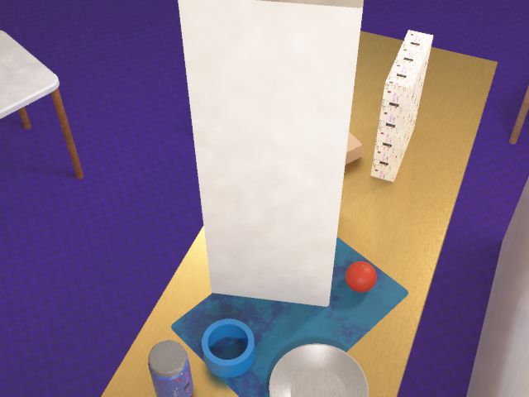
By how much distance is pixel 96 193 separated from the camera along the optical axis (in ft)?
8.522

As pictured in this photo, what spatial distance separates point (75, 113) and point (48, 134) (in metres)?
0.151

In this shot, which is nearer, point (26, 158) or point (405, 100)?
point (405, 100)

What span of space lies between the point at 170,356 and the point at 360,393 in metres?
0.353

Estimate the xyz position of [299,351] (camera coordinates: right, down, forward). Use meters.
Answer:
(0.067, 0.289, 1.324)

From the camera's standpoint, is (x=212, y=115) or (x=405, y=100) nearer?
(x=212, y=115)

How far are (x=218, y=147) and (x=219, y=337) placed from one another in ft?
1.399

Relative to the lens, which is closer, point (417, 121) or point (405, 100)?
point (405, 100)

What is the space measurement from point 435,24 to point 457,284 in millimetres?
1479

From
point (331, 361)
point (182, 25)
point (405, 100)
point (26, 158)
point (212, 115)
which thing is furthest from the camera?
point (26, 158)

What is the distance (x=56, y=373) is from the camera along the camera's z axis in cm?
211.5

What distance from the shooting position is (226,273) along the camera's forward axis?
1378 mm

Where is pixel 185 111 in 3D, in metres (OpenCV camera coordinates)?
(-0.327, -0.361, 2.895)

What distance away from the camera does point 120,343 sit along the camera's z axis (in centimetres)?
218.0

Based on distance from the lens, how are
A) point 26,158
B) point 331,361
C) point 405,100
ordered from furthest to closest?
point 26,158
point 405,100
point 331,361

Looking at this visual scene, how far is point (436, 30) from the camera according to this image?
3.256 metres

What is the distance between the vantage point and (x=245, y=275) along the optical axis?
137.2 cm

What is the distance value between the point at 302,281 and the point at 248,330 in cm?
14.1

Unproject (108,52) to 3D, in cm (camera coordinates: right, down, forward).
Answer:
(-70.5, -66.0, 316.1)

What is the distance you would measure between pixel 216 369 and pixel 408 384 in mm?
972

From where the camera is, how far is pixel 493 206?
8.338 ft

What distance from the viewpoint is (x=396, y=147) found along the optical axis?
61.34 inches

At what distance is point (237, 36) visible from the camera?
3.121 feet
